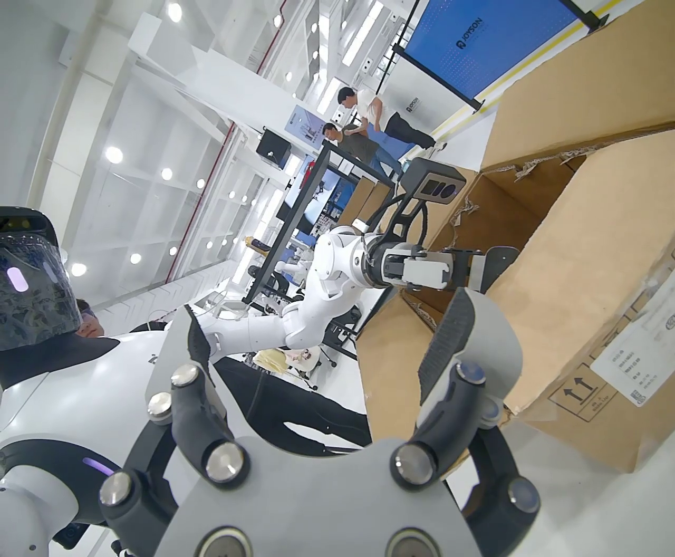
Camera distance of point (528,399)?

Roughly 0.17 meters.

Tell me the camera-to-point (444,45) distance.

Roughly 2.28 meters.

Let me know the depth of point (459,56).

Roughly 2.31 meters.

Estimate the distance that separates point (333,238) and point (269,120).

Roughly 4.01 meters.

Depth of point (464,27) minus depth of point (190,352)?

Roughly 1.93 meters.

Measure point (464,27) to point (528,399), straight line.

Roughly 3.01 meters.

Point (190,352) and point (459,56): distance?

Roughly 3.30 meters.

